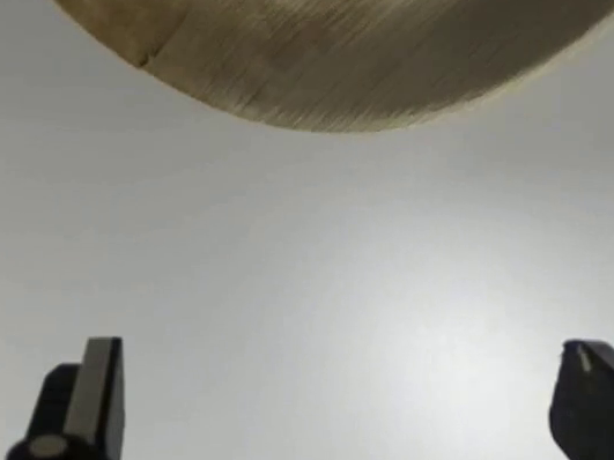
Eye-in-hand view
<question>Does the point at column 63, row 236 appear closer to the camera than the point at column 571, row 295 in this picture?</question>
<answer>yes</answer>
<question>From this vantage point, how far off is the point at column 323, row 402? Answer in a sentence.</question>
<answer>The point at column 323, row 402 appears at a camera distance of 352 millimeters.</answer>
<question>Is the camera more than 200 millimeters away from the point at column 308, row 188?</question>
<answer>yes</answer>
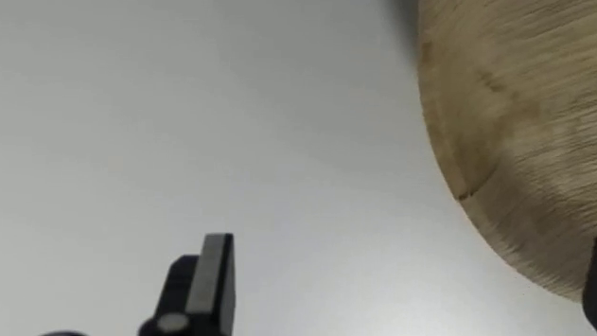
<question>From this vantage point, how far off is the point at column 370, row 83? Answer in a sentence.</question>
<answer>The point at column 370, row 83 appears at a camera distance of 258 millimeters.</answer>
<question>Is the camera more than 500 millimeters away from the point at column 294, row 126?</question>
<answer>no</answer>
